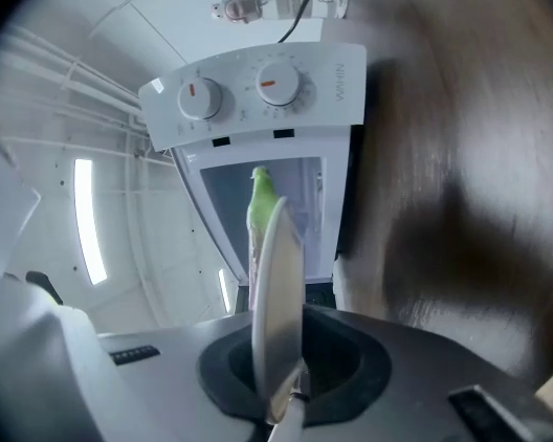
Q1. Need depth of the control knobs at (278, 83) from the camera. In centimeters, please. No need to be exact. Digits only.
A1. 11

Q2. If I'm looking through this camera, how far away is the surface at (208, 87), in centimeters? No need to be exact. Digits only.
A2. 11

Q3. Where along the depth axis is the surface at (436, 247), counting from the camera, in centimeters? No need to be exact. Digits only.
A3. 7

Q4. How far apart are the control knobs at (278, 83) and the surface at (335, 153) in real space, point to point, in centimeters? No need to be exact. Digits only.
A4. 11

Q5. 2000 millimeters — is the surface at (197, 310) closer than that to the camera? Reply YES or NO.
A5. NO

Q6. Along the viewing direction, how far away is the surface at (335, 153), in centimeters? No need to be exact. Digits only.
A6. 18

